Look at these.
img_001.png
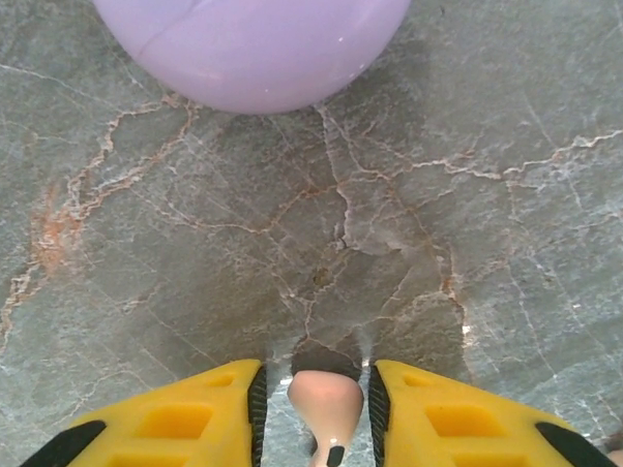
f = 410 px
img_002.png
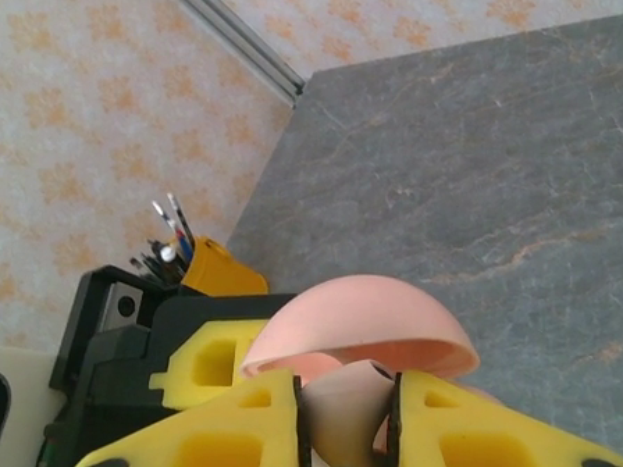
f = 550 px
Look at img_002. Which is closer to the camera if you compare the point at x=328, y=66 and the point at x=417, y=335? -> the point at x=417, y=335
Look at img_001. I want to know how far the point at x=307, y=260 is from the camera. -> ~0.085m
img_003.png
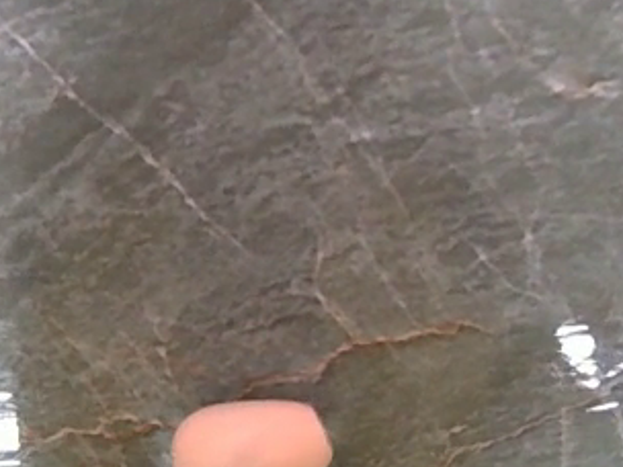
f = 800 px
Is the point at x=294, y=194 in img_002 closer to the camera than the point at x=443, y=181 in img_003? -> no
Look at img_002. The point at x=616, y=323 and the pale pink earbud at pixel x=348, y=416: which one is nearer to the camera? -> the pale pink earbud at pixel x=348, y=416
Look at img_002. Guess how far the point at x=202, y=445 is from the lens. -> ~0.074m
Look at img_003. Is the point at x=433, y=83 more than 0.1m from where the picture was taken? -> no
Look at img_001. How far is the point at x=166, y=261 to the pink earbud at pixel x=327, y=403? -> ~0.045m
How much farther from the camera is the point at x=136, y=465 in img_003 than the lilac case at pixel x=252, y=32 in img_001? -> 0.036m
